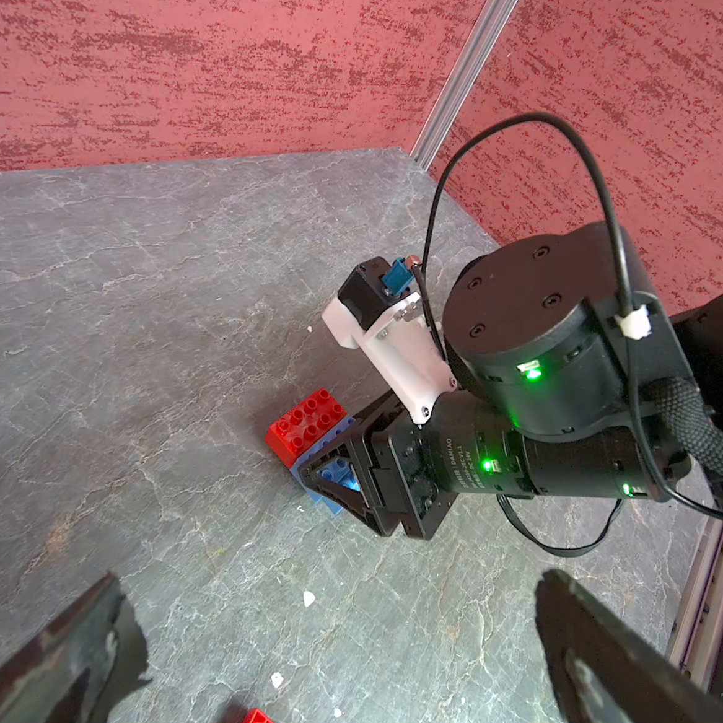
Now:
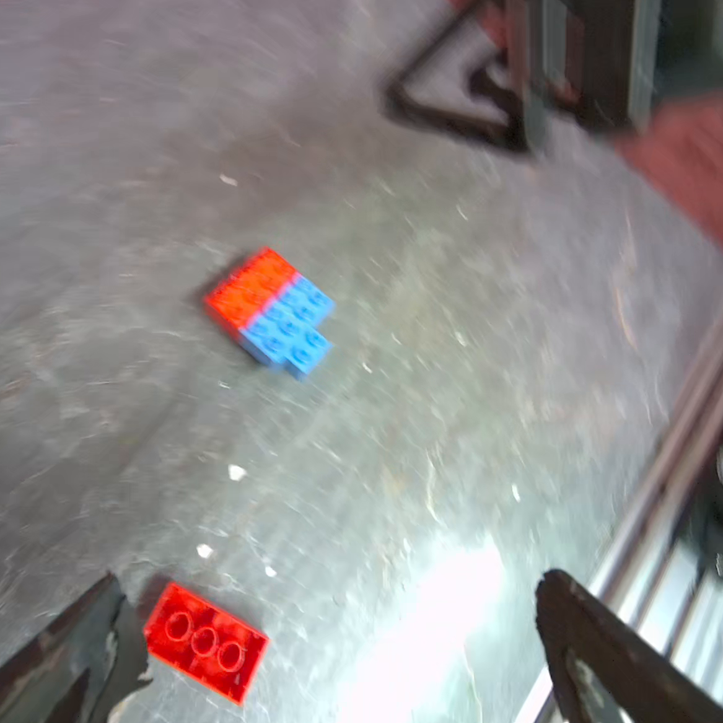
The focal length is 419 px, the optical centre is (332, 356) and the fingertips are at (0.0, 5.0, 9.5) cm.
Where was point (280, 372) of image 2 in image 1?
[347, 503]
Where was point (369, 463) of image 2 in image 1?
[426, 605]
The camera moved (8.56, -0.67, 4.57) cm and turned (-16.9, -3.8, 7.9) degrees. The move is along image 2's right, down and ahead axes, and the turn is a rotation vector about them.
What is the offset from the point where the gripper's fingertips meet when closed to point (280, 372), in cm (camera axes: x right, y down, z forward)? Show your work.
Same point in image 1: (347, 503)
Lens distortion: small
Corrected for the turn = (347, 503) rotated by (16.9, 3.8, -7.9) degrees = (384, 369)
Shift in x = 384 - 280 = 104 px
Pixels from centre = 384 - 332 = 52 px
Depth = (focal length · move right - pixels from centre · move ahead) / shift = (419 · 8.56 - 52 · 4.57) / 104 = (3586.64 - 237.64) / 104 = 3349 / 104 = 32.2 cm
Right of the camera = (x - centre x) · depth / focal length = (280 - 332) · 32.2 / 419 = -4.0 cm
Down from the camera = (y - centre y) · depth / focal length = (372 - 356) · 32.2 / 419 = 1.2 cm
Offset = (right, down, depth) - fingertips = (-4.0, 1.2, 32.2) - (0.0, 5.0, 9.5) = (-4.0, -3.8, 22.7) cm
Between the fingers? no
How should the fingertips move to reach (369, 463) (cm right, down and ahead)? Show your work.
Same point in image 1: (426, 605)
Lens distortion: small
Corrected for the turn = (426, 605) rotated by (16.9, 3.8, -7.9) degrees = (466, 447)
Shift in x = 466 - 369 = 97 px
Pixels from centre = 466 - 332 = 134 px
Depth = (focal length · move right - pixels from centre · move ahead) / shift = (419 · 8.56 - 134 · 4.57) / 97 = (3586.64 - 612.38) / 97 = 2974.26 / 97 = 30.7 cm
Right of the camera ≈ 2.7 cm
Down from the camera ≈ 7.3 cm
Offset = (right, down, depth) - fingertips = (2.7, 7.3, 30.7) - (0.0, 5.0, 9.5) = (2.7, 2.3, 21.2) cm
Between the fingers? no
